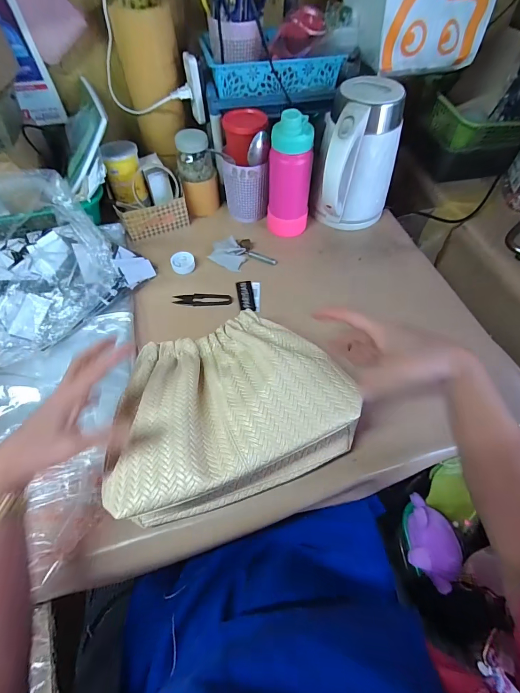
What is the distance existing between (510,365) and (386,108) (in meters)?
0.447

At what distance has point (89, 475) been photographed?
410 millimetres

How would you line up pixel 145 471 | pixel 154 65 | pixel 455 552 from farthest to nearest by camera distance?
pixel 154 65
pixel 455 552
pixel 145 471

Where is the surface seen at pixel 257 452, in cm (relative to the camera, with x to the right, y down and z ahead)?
(-0.2, 10.7, 33.9)

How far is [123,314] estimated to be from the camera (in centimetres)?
54.8

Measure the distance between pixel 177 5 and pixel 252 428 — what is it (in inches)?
29.54

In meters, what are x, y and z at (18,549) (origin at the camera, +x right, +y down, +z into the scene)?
(-0.215, 0.180, 0.299)

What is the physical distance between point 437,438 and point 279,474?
0.685 ft

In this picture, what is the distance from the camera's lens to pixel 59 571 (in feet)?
1.201

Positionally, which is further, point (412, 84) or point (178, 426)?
point (412, 84)

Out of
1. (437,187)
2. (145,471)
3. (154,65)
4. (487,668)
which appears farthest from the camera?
(437,187)

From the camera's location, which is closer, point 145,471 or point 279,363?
point 145,471

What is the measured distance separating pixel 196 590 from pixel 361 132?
693mm

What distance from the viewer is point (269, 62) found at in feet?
1.849

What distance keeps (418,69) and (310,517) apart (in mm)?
802

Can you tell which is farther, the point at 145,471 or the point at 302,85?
the point at 302,85

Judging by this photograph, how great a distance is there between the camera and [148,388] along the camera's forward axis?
41.2 centimetres

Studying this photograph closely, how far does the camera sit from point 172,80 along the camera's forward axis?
618 millimetres

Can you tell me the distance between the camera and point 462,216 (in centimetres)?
74.1

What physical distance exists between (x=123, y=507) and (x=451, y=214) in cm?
84.0

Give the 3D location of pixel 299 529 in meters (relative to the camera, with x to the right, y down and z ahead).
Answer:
(0.054, 0.250, 0.460)

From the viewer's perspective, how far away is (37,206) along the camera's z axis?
20.32 inches

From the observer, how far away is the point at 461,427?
1.151 feet
